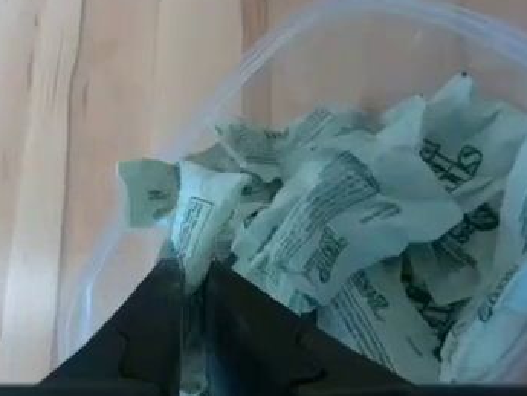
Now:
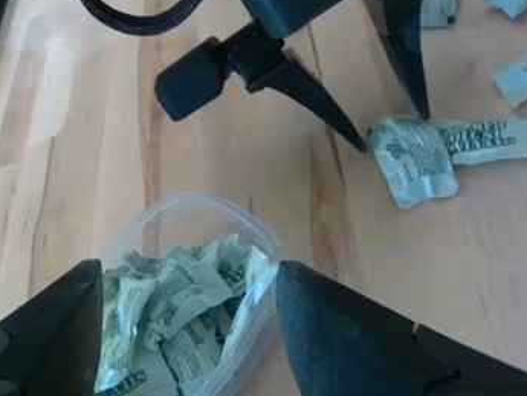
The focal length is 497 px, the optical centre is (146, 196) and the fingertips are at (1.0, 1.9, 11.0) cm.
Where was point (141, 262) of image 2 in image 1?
[251, 141]
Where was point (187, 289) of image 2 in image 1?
[366, 205]
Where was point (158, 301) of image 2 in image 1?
[300, 231]
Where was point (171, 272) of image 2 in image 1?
[328, 170]
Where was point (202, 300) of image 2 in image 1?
[397, 226]
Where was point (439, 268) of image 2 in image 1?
out of view
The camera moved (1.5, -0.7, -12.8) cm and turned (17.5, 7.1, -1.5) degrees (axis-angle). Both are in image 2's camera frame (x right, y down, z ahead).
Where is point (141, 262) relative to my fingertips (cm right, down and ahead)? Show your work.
Same point in image 1: (251, 141)
Lens distortion: small
Corrected for the turn = (251, 141) rotated by (-17.5, -7.1, 1.5) degrees = (188, 296)
Parallax in x = 188 - 141 = 47 px
Pixels from centre = 188 - 146 = 42 px
Depth = (focal length · move right - pixels from centre · move ahead) / parallax = (497 · 1.5 - 42 · (-12.8)) / 47 = (745.5 - (-537.6)) / 47 = 1283.1 / 47 = 27.3 cm
Right of the camera = (x - centre x) · depth / focal length = (141 - 146) · 27.3 / 497 = -0.3 cm
Down from the camera = (y - centre y) · depth / focal length = (262 - 196) · 27.3 / 497 = 3.6 cm
Offset = (right, down, depth) - fingertips = (-0.3, 3.6, 27.3) - (1.0, 1.9, 11.0) = (-1.3, 1.7, 16.3) cm
Would closing now pinch that exact spot? no
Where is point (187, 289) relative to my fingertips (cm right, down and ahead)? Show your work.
Same point in image 1: (366, 205)
Lens distortion: small
Corrected for the turn = (366, 205) rotated by (-17.5, -7.1, 1.5) degrees = (303, 364)
Parallax in x = 303 - 187 = 116 px
Pixels from centre = 303 - 146 = 157 px
Depth = (focal length · move right - pixels from centre · move ahead) / parallax = (497 · 1.5 - 157 · (-12.8)) / 116 = (745.5 - (-2009.6)) / 116 = 2755.1 / 116 = 23.8 cm
Right of the camera = (x - centre x) · depth / focal length = (187 - 146) · 23.8 / 497 = 2.0 cm
Down from the camera = (y - centre y) · depth / focal length = (289 - 196) · 23.8 / 497 = 4.5 cm
Offset = (right, down, depth) - fingertips = (2.0, 4.5, 23.8) - (1.0, 1.9, 11.0) = (1.0, 2.6, 12.8) cm
Would closing now pinch that exact spot? no
